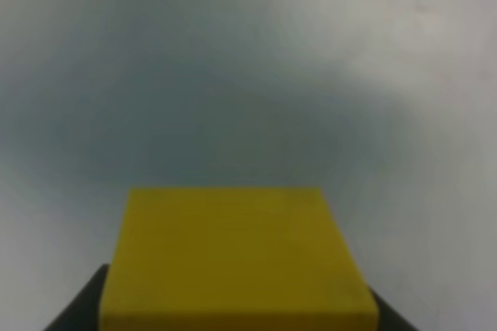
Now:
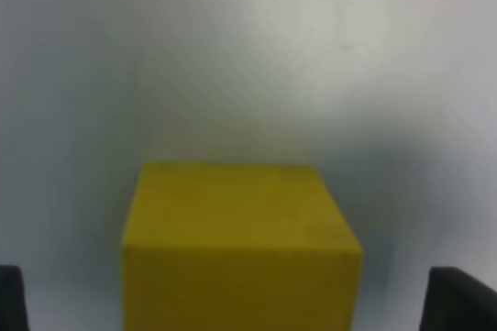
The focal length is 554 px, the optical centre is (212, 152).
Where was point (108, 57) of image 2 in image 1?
[241, 0]
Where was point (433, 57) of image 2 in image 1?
[485, 29]
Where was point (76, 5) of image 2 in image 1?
out of view
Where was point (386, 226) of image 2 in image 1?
[431, 161]
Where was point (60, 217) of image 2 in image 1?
[182, 120]
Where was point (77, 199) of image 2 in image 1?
[197, 107]
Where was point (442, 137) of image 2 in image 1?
[484, 93]
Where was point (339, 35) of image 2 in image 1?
[416, 3]
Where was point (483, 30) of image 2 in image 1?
out of view
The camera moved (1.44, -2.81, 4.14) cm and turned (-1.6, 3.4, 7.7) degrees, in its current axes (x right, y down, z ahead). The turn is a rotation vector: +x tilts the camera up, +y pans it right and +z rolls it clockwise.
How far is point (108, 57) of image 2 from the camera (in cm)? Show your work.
In image 1: (241, 0)
Lens distortion: small
Corrected for the turn = (241, 0) rotated by (1.6, -3.4, -7.7) degrees = (186, -17)
Disparity in x = 186 - 108 = 78 px
Pixels from centre = 186 - 212 = -26 px
Depth = (focal length * move right - pixels from centre * move ahead) / disparity = (554 * 1.44 - (-26) * 4.14) / 78 = (797.76 - (-107.64)) / 78 = 905.4 / 78 = 11.6 cm
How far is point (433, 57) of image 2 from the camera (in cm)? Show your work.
In image 1: (485, 29)
Lens distortion: small
Corrected for the turn = (485, 29) rotated by (1.6, -3.4, -7.7) degrees = (428, -17)
Disparity in y = -17 - 57 = -74 px
Pixels from centre = -17 - 152 = -169 px
Depth = (focal length * move down - pixels from centre * move ahead) / disparity = (554 * (-2.81) - (-169) * 4.14) / (-74) = (-1556.74 - (-699.66)) / (-74) = -857.08 / (-74) = 11.6 cm
